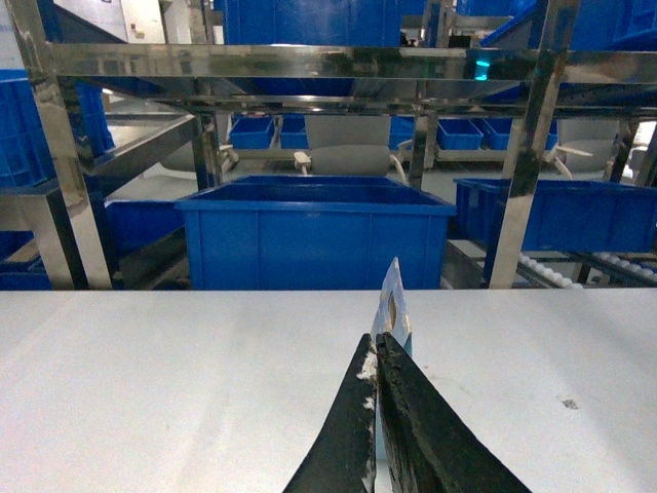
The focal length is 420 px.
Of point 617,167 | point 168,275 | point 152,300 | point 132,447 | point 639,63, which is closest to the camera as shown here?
point 132,447

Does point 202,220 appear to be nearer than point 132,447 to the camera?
No

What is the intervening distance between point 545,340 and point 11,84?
2.770 feet

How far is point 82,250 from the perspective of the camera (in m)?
0.63

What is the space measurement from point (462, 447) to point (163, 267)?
37.69 inches

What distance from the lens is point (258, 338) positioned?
0.55 meters

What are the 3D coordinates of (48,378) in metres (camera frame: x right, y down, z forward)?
(-0.338, 0.144, 0.472)

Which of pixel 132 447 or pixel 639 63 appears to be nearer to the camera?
pixel 132 447

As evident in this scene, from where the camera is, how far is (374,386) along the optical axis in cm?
7.9

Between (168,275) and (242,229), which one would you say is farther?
(168,275)

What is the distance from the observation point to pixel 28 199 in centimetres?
58.9

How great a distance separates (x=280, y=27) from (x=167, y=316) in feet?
1.80

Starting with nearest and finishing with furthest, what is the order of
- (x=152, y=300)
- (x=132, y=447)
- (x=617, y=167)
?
(x=132, y=447) < (x=152, y=300) < (x=617, y=167)

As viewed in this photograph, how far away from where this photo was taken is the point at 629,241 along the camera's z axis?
1107 mm

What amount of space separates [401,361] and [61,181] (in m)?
0.65

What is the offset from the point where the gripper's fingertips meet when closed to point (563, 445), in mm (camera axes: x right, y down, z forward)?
(213, 168, 309)

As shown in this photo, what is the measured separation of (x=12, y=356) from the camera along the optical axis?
19.84 inches

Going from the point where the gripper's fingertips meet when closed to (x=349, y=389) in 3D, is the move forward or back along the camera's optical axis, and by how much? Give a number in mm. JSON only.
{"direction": "back", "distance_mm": 22}

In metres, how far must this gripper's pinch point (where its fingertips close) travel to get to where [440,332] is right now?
0.49

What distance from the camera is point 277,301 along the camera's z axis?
0.63m

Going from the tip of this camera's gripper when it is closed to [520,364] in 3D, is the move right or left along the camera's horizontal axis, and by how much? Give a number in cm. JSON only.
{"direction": "right", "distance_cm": 21.6}

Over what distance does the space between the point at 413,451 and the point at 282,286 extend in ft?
2.17

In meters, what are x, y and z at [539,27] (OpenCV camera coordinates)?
(0.247, -0.283, 0.512)

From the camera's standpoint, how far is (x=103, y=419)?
0.42 m

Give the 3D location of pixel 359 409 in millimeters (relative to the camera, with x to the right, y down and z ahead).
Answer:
(3, 28, 73)

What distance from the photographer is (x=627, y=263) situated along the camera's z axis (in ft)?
3.27

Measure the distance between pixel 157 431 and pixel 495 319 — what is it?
0.46 m
